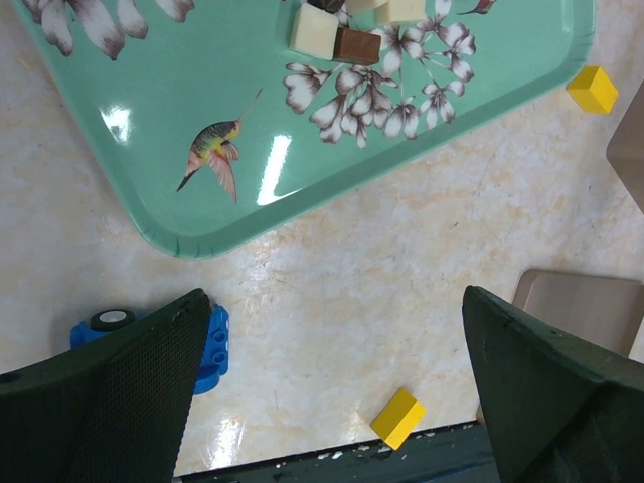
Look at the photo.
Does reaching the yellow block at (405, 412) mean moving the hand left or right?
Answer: Right
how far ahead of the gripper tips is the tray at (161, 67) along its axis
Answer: Around 0.156 metres
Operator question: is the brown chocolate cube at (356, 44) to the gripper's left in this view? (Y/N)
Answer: N
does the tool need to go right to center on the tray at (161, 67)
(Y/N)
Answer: N
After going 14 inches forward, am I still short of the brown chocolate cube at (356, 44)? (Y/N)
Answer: N
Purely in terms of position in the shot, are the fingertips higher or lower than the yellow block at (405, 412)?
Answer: Higher
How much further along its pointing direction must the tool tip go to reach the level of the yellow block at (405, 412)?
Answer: Around 0.064 metres
